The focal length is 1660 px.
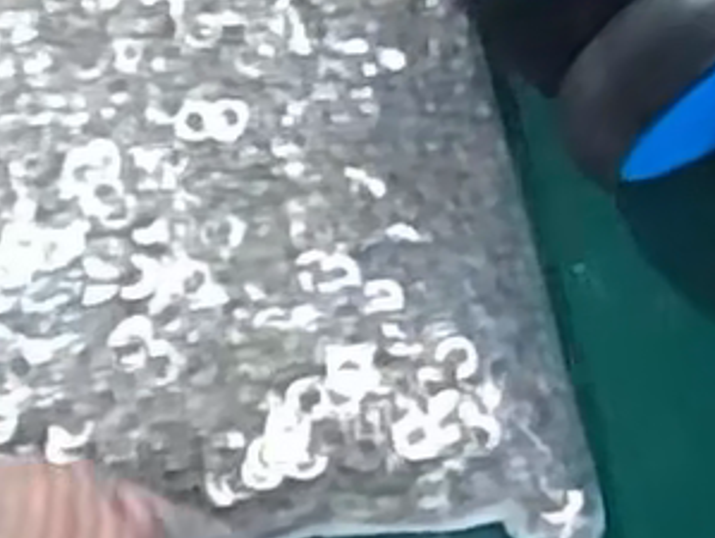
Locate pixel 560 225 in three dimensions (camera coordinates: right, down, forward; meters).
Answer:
(0.073, -0.016, 0.595)

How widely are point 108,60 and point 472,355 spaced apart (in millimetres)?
157

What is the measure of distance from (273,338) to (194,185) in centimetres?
5.8

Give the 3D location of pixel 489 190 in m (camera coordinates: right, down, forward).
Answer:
(0.045, -0.027, 0.573)

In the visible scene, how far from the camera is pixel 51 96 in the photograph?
1.828 feet

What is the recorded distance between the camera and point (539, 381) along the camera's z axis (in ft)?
1.84

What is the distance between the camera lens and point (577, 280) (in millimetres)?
597

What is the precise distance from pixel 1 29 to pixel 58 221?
0.08 m

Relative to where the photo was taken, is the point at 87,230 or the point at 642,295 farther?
the point at 642,295

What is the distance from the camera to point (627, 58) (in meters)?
0.53

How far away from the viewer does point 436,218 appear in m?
0.55

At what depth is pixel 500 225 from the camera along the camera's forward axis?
571mm

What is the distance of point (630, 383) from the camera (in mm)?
596

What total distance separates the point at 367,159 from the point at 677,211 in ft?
0.40

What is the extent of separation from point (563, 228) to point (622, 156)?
0.05 meters

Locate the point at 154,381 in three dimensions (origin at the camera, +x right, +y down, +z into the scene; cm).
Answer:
(-6.4, 3.5, 52.1)

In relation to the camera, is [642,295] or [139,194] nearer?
[139,194]

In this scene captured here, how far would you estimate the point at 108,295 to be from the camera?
527 millimetres

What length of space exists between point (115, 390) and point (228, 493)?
48 mm

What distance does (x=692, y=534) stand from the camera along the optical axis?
1.937 ft
